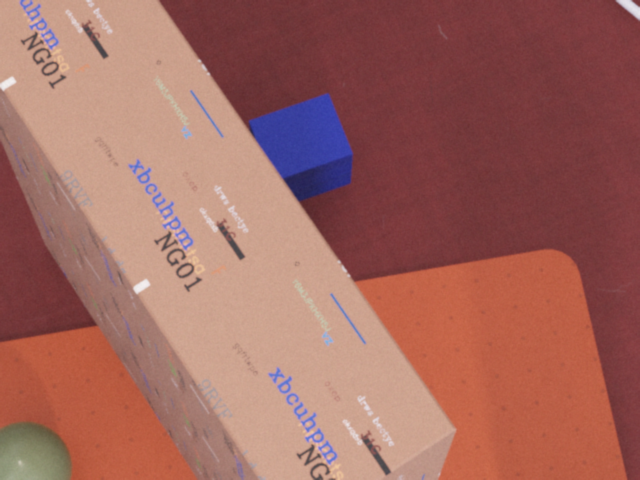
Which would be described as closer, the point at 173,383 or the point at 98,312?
the point at 173,383

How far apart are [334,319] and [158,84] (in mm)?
93

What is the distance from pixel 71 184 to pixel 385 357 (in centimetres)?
10.9

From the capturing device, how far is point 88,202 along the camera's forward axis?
0.58m

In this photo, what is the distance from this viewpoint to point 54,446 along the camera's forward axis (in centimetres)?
79.8

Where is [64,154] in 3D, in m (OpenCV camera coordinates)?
(-0.078, -0.026, 0.583)

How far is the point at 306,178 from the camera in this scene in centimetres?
84.2

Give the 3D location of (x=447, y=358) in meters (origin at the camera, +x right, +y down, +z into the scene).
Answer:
(0.056, 0.052, 0.844)

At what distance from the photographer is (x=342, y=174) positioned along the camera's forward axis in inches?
33.65

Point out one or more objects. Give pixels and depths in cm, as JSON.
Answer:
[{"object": "block", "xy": [306, 146], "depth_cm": 83.4}]

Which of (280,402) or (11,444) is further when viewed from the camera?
(11,444)

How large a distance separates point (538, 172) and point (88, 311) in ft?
0.70

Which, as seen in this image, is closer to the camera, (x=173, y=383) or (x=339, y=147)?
(x=173, y=383)

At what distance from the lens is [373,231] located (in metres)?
0.86

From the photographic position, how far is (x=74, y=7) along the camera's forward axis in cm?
59.7

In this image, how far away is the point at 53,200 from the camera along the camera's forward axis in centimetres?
66.0

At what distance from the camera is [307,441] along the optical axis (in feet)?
1.82

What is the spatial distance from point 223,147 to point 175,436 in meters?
0.24
